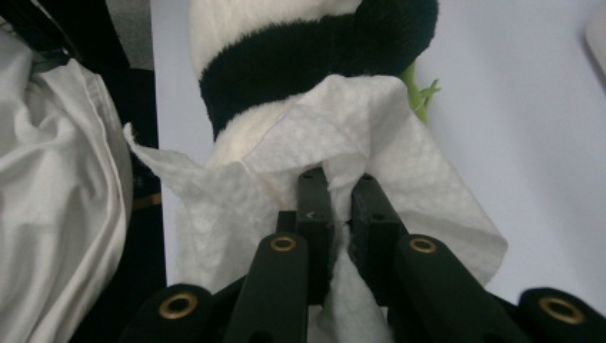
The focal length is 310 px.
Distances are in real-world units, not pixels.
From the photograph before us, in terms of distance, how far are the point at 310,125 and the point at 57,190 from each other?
0.267 metres

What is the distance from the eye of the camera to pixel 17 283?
0.248 m

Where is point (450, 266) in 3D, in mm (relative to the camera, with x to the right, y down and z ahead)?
(30, 19, 62)

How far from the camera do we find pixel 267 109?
0.134 m

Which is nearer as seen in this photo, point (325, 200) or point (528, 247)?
point (325, 200)

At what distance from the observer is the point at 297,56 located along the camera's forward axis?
13.4 cm

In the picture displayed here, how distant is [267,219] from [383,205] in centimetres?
3.9

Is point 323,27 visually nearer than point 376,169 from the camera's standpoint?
No

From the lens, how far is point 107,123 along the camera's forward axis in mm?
323

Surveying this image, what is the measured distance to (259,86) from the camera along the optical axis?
0.130m

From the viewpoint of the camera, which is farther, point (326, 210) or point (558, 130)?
point (558, 130)

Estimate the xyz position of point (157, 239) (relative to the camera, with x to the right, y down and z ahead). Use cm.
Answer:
(-15.0, 7.0, 32.0)

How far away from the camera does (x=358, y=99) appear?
9.1 centimetres

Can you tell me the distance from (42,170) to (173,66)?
141 mm

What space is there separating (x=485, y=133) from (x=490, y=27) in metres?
0.117

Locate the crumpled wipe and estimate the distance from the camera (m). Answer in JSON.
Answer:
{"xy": [386, 135], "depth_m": 0.100}

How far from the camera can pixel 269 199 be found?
101mm

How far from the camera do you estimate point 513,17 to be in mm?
290
